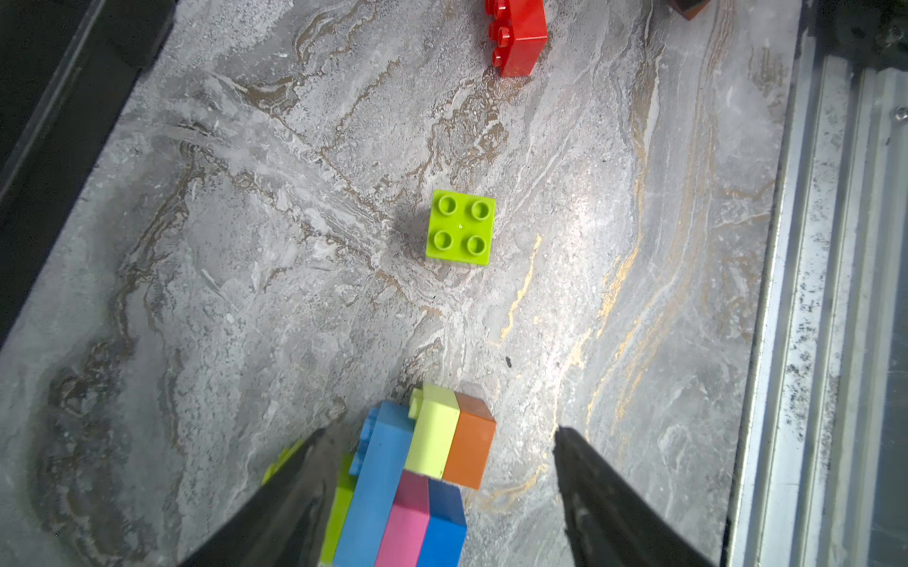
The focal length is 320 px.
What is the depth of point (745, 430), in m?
0.201
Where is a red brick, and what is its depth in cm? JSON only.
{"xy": [518, 36], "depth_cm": 16.9}
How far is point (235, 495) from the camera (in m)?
0.174
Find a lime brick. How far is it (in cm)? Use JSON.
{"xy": [460, 227], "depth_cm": 15.3}
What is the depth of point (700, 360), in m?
0.200
